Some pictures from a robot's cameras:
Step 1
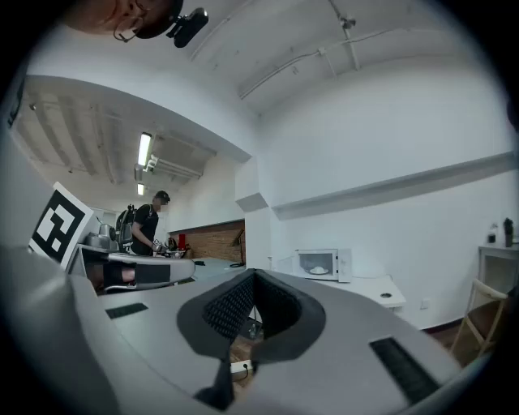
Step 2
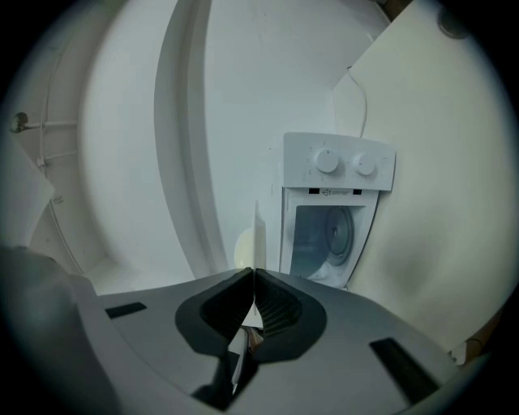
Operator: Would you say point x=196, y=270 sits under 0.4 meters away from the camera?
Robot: no
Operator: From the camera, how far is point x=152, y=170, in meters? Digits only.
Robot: 0.40
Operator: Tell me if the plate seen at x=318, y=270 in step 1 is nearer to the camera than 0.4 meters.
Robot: no
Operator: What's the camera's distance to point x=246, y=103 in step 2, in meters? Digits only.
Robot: 0.31
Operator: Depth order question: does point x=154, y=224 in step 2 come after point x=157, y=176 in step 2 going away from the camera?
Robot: yes
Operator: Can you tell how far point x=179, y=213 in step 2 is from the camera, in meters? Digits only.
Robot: 0.45
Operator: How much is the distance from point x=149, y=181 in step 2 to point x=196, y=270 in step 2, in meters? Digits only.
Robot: 0.48
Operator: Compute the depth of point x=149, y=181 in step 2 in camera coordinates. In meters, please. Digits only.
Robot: 0.41
